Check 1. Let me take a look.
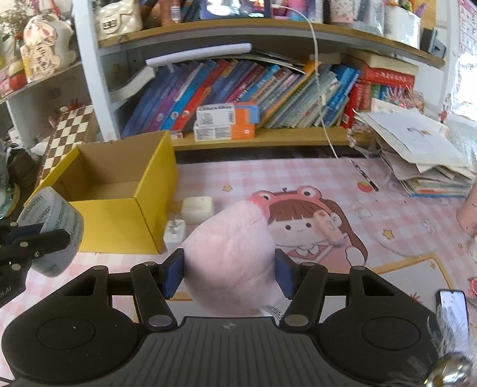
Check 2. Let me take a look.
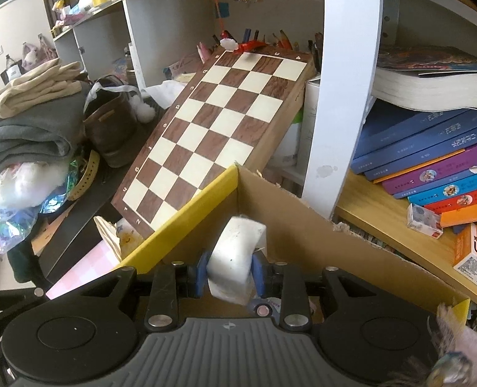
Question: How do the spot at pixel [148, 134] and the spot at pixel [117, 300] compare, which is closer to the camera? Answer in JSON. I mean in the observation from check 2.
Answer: {"estimate": "spot at pixel [117, 300]"}

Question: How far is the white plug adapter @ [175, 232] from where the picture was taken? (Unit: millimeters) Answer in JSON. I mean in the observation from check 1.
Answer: {"estimate_mm": 312}

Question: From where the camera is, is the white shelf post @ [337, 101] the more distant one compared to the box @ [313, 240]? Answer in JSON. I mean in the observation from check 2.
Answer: {"estimate": false}

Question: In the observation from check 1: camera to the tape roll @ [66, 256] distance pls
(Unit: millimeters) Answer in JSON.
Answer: {"estimate_mm": 162}

